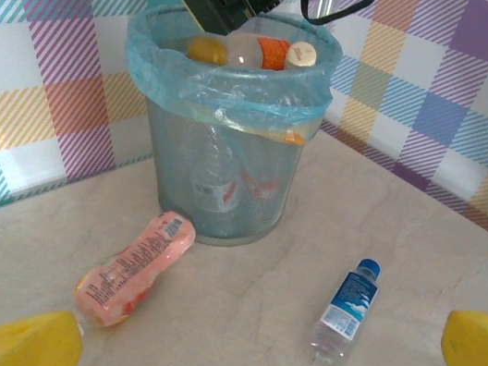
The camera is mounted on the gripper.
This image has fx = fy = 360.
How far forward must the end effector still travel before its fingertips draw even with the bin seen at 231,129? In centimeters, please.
about 33.5 cm
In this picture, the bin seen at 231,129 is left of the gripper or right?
left
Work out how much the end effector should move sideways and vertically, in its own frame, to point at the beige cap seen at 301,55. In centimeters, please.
right: 4.7 cm / up: 3.4 cm
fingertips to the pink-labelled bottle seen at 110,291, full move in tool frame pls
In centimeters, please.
left: 16.5 cm / down: 20.3 cm / forward: 24.6 cm
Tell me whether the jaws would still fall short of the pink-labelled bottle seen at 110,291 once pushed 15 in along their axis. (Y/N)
N
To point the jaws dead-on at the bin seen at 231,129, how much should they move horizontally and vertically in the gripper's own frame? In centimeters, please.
left: 3.0 cm / down: 4.4 cm
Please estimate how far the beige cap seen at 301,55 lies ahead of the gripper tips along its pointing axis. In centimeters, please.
about 34.9 cm
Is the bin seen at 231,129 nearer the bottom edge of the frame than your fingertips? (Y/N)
N
